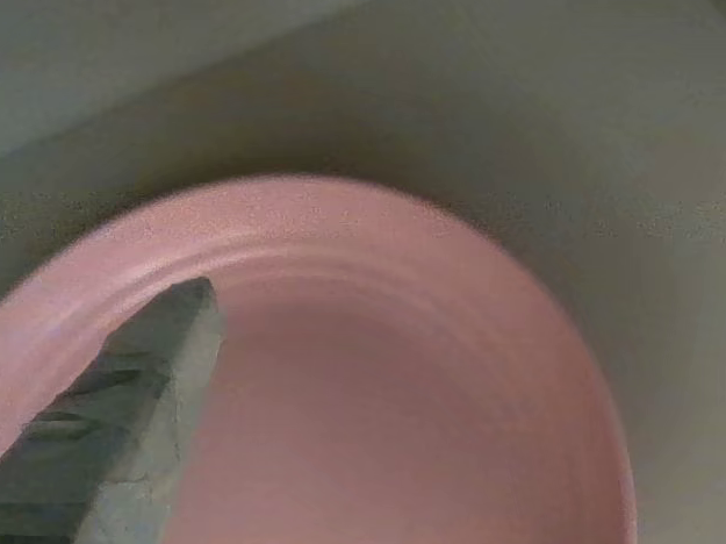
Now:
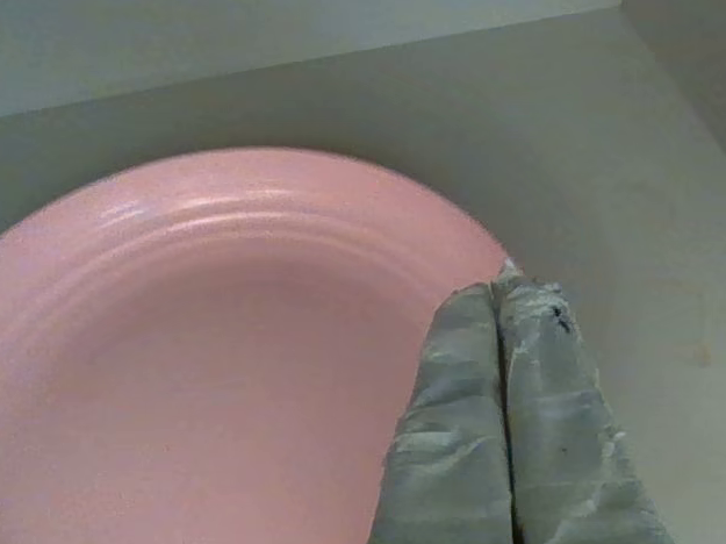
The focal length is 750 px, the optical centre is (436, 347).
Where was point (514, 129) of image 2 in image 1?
[516, 85]
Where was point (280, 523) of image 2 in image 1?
out of view
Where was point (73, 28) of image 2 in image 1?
out of view
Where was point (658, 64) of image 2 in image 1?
out of view
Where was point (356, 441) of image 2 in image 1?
[397, 516]
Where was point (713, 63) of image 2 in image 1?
out of view
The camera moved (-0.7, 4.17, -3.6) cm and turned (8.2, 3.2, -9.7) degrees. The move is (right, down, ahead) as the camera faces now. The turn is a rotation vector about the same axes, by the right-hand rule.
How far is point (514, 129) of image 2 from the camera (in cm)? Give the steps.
Same point in image 1: (516, 85)
Lens distortion: small
Corrected for the turn = (516, 85) rotated by (-8.2, -3.2, 9.7) degrees = (504, 214)
Shift in y = 214 - 129 = 85 px
Pixels from centre = 214 - 347 = -133 px
Depth = (focal length * move down - pixels from centre * move ahead) / shift = (750 * 4.17 - (-133) * (-3.6)) / 85 = (3127.5 - 478.8) / 85 = 2648.7 / 85 = 31.2 cm
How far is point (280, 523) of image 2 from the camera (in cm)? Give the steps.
Same point in image 1: out of view, so can't triangulate
Depth by eye: about 21.5 cm
